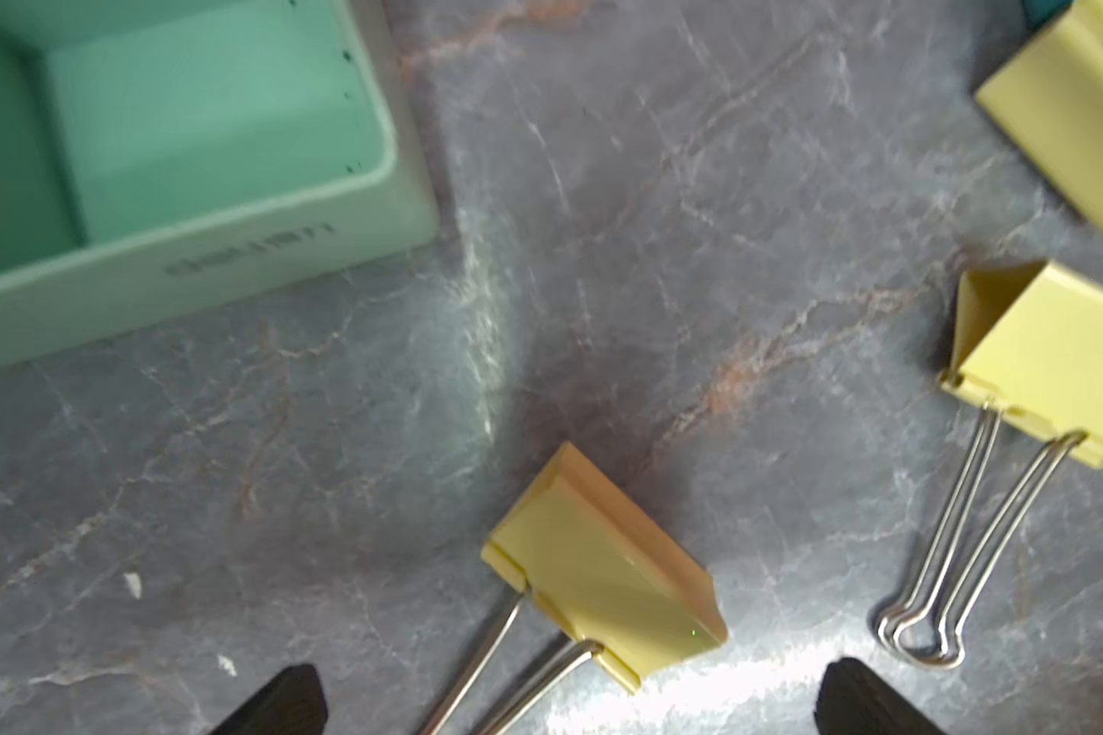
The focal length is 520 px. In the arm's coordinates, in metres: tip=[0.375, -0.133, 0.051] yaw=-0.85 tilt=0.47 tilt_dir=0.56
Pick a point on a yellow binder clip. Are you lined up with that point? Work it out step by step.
Yellow binder clip: at (579, 552)
Where the gripper would land: (562, 614)
Error right in the image ≈ 0.004 m
Error up in the image ≈ 0.017 m
Image right, in the arm's axes = (cos(yaw), sin(yaw)) = (cos(-0.85), sin(-0.85)) = (0.660, -0.751)
Image up, in the arm's axes = (-sin(yaw), cos(yaw)) = (0.751, 0.660)
Move = error right · image right + error up · image up = 0.004 · (0.660, -0.751) + 0.017 · (0.751, 0.660) = (0.015, 0.008) m
Target = tip + move = (0.375, -0.133) + (0.015, 0.008) = (0.390, -0.125) m
Distance to move = √(0.015² + 0.008²) = 0.017 m
Lined up (within 0.02 m)? 0.017 < 0.02, so yes
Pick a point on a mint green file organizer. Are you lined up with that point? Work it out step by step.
Mint green file organizer: at (126, 140)
Where the gripper would land: (562, 614)
Error right in the image ≈ -0.100 m
Error up in the image ≈ 0.105 m
Image right, in the arm's axes = (cos(yaw), sin(yaw)) = (cos(-0.85), sin(-0.85)) = (0.660, -0.751)
Image up, in the arm's axes = (-sin(yaw), cos(yaw)) = (0.751, 0.660)
Move = error right · image right + error up · image up = -0.100 · (0.660, -0.751) + 0.105 · (0.751, 0.660) = (0.013, 0.144) m
Target = tip + move = (0.375, -0.133) + (0.013, 0.144) = (0.388, 0.011) m
Distance to move = √(0.013² + 0.144²) = 0.145 m
Lined up (within 0.02 m)? 0.145 ≥ 0.02, so no
